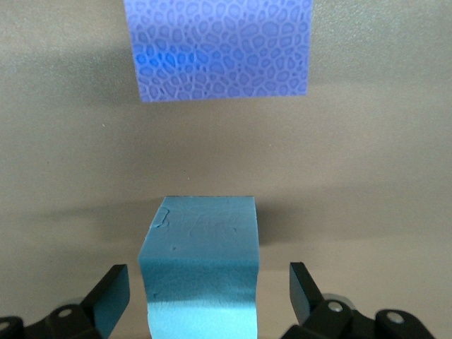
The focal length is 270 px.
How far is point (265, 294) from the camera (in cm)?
22.0
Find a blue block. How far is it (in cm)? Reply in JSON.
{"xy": [201, 262], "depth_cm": 12.5}
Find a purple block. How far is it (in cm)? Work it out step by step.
Location: (219, 49)
Endpoints: (132, 51), (308, 51)
Size in the image = 308 - 132 = 176 px
Physical size: about 5.9 cm
Depth = focal length * physical size / size in the image = 270 * 5.9 / 176 = 9.1 cm
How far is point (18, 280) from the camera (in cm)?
22.1
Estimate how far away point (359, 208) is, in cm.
18.6
